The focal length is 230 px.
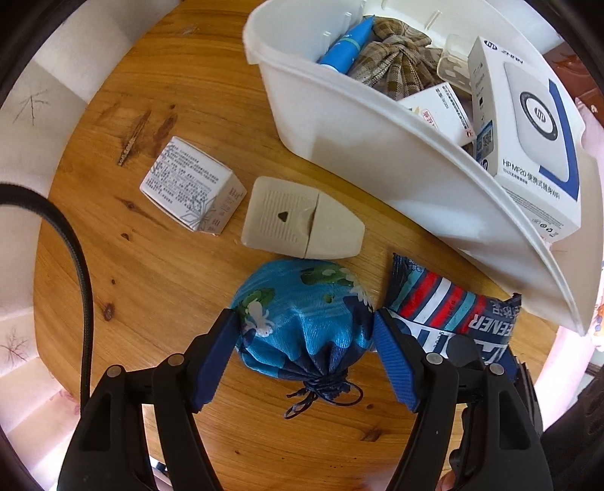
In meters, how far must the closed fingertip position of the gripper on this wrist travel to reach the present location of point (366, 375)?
0.078

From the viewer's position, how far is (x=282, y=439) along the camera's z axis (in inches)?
5.92

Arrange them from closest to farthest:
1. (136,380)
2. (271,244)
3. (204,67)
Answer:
(136,380), (271,244), (204,67)

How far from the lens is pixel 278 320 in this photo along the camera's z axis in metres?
0.102

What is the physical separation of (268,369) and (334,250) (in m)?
0.070

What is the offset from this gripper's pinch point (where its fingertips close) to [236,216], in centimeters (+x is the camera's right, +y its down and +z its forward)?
(-4.1, -5.7, 1.2)

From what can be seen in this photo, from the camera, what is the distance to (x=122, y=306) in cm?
13.9

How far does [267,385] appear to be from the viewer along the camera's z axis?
147mm

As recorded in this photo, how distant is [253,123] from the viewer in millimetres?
141

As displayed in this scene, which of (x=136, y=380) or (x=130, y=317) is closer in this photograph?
(x=136, y=380)

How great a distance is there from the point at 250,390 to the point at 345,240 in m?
0.127

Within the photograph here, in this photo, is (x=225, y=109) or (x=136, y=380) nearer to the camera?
(x=136, y=380)

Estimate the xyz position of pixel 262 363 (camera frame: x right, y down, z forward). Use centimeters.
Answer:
(-2.0, 5.7, 10.8)

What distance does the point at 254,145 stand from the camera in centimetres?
14.1

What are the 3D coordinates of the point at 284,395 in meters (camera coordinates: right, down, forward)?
(-0.013, 0.106, 0.148)

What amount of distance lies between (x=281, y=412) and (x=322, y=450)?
0.210 feet

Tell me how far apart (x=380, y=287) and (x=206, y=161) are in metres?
0.131

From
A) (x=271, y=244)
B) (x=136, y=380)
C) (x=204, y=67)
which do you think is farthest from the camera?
(x=204, y=67)

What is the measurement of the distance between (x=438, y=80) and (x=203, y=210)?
209 millimetres

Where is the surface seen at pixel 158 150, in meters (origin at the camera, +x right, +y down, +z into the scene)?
(-0.107, -0.076, 0.137)

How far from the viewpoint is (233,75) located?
5.42 inches

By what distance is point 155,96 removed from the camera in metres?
0.134

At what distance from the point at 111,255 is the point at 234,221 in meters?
0.109

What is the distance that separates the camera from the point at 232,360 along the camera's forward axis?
146 millimetres

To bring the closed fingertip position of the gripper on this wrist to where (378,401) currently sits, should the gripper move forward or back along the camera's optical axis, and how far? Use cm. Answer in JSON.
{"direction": "forward", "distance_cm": 2.3}

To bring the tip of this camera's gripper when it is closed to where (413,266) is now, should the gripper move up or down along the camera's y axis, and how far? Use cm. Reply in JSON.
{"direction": "up", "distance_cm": 2.6}
